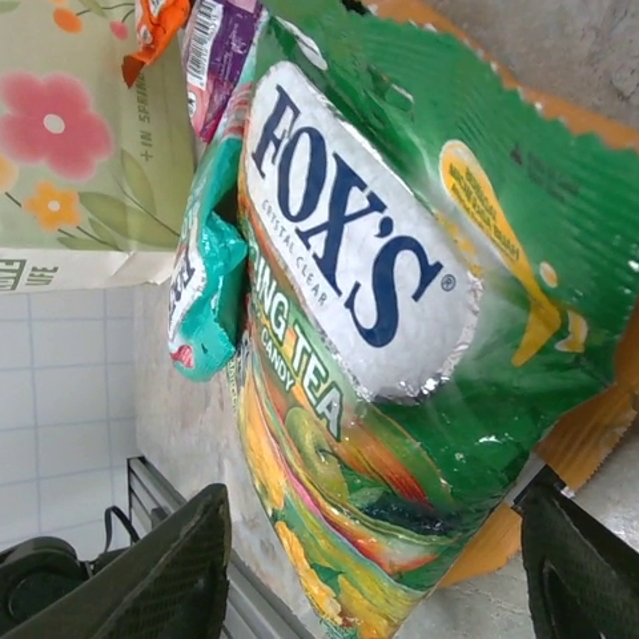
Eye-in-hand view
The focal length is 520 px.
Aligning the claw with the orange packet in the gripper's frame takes 130 mm left and 99 mm up.
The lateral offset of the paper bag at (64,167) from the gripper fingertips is 191 mm left.
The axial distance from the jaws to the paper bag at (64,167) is 253 mm.
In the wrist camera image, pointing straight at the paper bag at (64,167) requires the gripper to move up.
